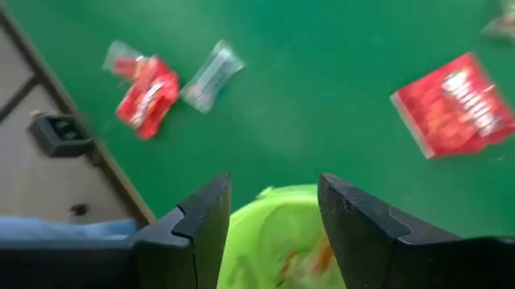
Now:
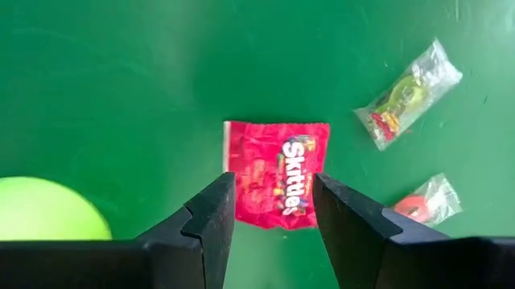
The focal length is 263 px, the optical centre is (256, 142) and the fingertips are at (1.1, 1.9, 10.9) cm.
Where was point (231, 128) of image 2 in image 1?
[399, 96]
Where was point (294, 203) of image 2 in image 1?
[485, 122]
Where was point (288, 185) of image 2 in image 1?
[467, 110]
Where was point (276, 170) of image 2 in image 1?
[449, 104]
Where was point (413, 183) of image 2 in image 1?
out of view
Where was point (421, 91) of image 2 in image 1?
out of view
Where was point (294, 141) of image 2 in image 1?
[449, 79]
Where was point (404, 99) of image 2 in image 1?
out of view
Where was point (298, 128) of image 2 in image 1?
[445, 68]
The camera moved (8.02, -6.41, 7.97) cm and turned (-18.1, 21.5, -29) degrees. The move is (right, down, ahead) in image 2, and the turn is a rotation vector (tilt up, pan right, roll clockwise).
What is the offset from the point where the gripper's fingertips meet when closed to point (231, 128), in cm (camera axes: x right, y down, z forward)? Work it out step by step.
In image 1: (399, 96)
Lens distortion: small
Corrected for the turn = (399, 96) rotated by (18.1, -21.5, 29) degrees = (320, 68)
Parallax in x = 320 - 231 = 89 px
Pixels from centre = 320 - 256 = 64 px
Depth = (focal length * move right - pixels from centre * move ahead) / parallax = (263 * 8.02 - 64 * 7.97) / 89 = (2109.26 - 510.08) / 89 = 1599.18 / 89 = 18.0 cm
Right of the camera = (x - centre x) * depth / focal length = (231 - 256) * 18.0 / 263 = -1.7 cm
Down from the camera = (y - centre y) * depth / focal length = (128 - 142) * 18.0 / 263 = -1.0 cm
Offset = (right, down, depth) - fingertips = (-1.7, -1.0, 18.0) - (1.1, 1.9, 10.9) = (-2.8, -2.9, 7.1) cm
Between the fingers? no
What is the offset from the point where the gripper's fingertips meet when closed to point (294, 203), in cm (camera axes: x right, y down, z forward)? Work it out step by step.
In image 1: (485, 122)
Lens distortion: small
Corrected for the turn = (485, 122) rotated by (18.1, -21.5, 29) degrees = (357, 123)
Parallax in y = 123 - 203 = -80 px
Pixels from centre = 123 - 142 = -19 px
Depth = (focal length * move down - pixels from centre * move ahead) / parallax = (263 * (-6.41) - (-19) * 7.97) / (-80) = (-1685.83 - (-151.43)) / (-80) = -1534.4 / (-80) = 19.2 cm
Right of the camera = (x - centre x) * depth / focal length = (294 - 256) * 19.2 / 263 = 2.8 cm
Down from the camera = (y - centre y) * depth / focal length = (203 - 142) * 19.2 / 263 = 4.5 cm
Offset = (right, down, depth) - fingertips = (2.8, 4.5, 19.2) - (1.1, 1.9, 10.9) = (1.7, 2.6, 8.3) cm
Between the fingers? no
